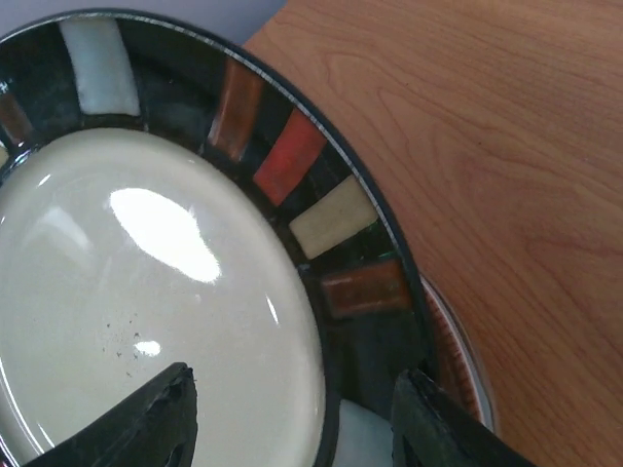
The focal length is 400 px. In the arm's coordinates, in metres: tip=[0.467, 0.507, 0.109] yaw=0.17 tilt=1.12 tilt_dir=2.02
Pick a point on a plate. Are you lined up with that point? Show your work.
Plate: at (167, 207)
Where the gripper would land if it went straight down: (411, 427)
Offset right in the image: about -0.049 m
Offset up in the image: about 0.063 m
Image right, in the arm's axes = (cos(yaw), sin(yaw)) = (cos(0.17), sin(0.17)) = (0.986, 0.169)
Image up, in the arm's axes = (-sin(yaw), cos(yaw)) = (-0.169, 0.986)
Move = offset right * image right + offset up * image up = -0.049 * (0.986, 0.169) + 0.063 * (-0.169, 0.986) = (-0.059, 0.054) m
New position = tip + move = (0.467, 0.507) + (-0.059, 0.054) = (0.408, 0.561) m
Length of the move = sqrt((-0.059)^2 + 0.054^2) = 0.080 m
Lined up (within 0.02 m)? 0.080 >= 0.02, so no
